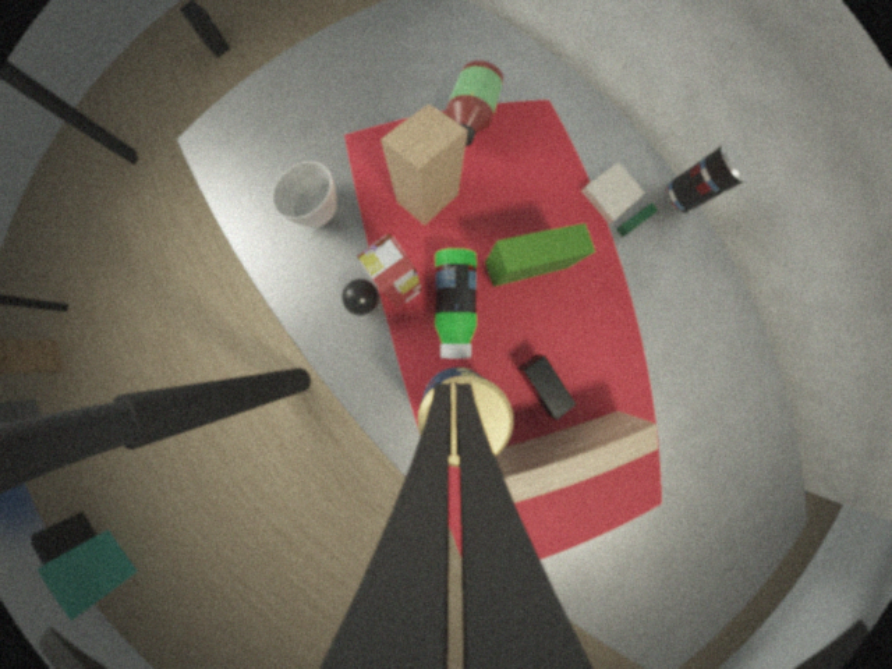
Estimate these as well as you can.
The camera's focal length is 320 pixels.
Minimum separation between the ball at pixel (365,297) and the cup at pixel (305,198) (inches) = 3.2
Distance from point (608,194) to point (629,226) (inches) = 1.9
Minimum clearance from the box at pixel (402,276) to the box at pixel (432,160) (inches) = 2.0
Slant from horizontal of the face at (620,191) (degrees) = 0
